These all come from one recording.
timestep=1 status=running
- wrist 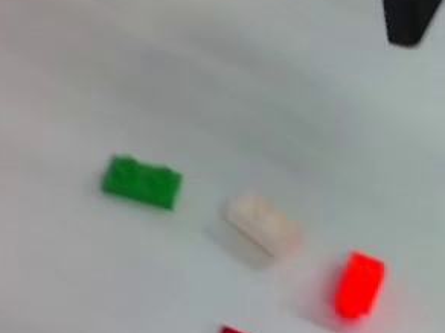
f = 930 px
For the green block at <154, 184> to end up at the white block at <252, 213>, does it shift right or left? right
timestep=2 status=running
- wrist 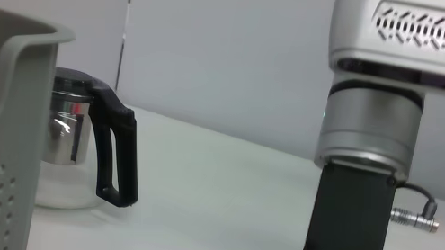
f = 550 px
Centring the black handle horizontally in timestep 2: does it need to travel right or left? right
